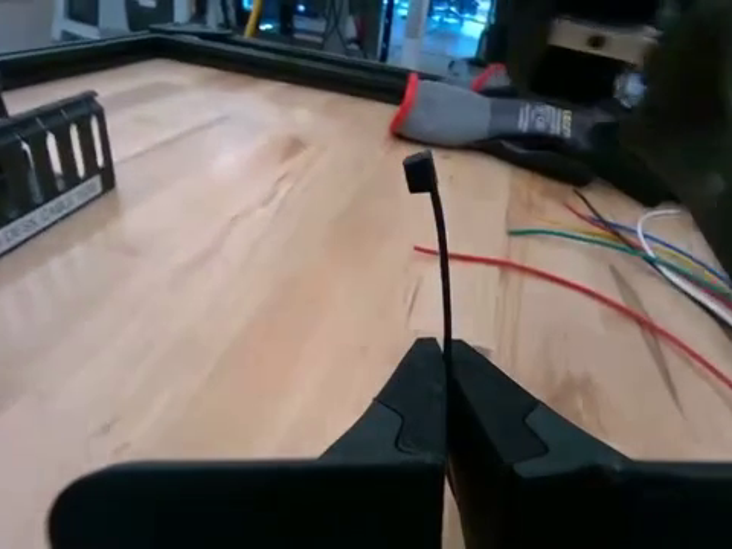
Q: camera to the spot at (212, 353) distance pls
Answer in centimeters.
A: It's 17.0 centimeters away.
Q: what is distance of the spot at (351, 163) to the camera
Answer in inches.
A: Close to 13.1 inches.
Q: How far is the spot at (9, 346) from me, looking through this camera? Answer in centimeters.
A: 16.3 centimeters, roughly.
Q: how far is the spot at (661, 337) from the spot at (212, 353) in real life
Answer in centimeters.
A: 18.3 centimeters
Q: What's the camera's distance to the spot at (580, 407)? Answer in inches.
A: The spot at (580, 407) sits about 6.5 inches away.
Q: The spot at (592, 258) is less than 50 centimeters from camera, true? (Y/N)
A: Y.
